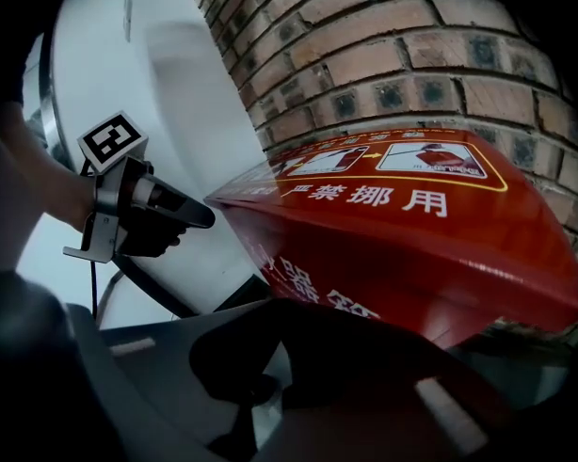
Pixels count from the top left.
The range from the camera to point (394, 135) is 11.4 cm.
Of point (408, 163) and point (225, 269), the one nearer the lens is point (408, 163).
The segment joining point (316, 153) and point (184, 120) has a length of 37.4 cm.
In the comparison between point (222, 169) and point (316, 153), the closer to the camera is point (316, 153).
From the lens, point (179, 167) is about 30.9 cm away.
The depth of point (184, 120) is 26.2 cm.
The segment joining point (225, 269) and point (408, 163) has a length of 59.2 cm.
